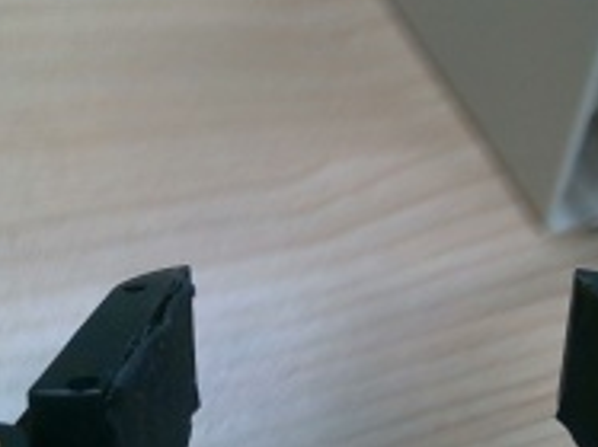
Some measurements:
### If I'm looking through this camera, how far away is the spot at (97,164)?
Around 0.167 m.

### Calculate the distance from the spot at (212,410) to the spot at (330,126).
Around 0.084 m.

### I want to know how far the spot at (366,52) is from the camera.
Around 0.203 m.

